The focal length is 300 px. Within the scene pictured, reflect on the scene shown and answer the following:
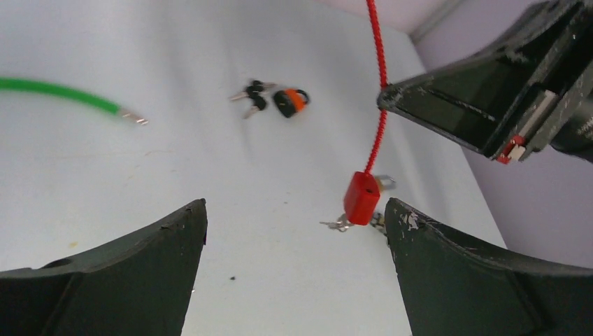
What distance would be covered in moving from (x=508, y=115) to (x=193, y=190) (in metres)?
0.32

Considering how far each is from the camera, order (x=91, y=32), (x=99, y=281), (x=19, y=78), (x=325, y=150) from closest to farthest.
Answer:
(x=99, y=281) → (x=19, y=78) → (x=91, y=32) → (x=325, y=150)

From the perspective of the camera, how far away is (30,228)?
277 millimetres

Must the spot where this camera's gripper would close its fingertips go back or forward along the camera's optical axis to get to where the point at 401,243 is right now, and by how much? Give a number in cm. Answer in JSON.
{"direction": "back", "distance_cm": 2.4}

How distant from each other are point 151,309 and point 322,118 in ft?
1.56

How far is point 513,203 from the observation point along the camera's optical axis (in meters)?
0.72

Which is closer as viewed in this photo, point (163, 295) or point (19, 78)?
point (163, 295)

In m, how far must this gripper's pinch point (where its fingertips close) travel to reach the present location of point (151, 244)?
0.07

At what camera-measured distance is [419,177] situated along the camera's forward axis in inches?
24.60

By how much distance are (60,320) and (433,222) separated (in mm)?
107

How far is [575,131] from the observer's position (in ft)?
0.60

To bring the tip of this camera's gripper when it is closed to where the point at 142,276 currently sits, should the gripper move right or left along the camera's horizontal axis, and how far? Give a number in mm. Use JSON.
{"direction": "left", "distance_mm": 44}

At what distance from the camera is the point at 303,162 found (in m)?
0.48

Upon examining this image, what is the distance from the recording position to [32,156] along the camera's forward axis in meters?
0.30

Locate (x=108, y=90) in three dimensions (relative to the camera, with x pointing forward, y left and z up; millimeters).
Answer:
(364, 233, 95)

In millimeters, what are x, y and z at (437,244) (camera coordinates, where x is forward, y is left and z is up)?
(93, -43, -24)

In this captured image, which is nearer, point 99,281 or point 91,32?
point 99,281

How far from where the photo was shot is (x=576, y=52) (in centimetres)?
17.3

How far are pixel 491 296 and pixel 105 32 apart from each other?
49.0 centimetres

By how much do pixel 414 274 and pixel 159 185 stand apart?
12.49 inches

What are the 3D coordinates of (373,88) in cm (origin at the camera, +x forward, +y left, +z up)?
(66.9, -16.7, 17.7)

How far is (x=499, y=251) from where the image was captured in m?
0.08

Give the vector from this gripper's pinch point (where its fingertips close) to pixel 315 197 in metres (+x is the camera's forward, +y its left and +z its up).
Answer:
(0.314, -0.027, -0.025)

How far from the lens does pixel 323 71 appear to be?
59.9cm

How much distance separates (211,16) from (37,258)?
42.2 cm

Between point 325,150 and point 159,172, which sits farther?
point 325,150

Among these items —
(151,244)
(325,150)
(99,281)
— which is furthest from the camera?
(325,150)
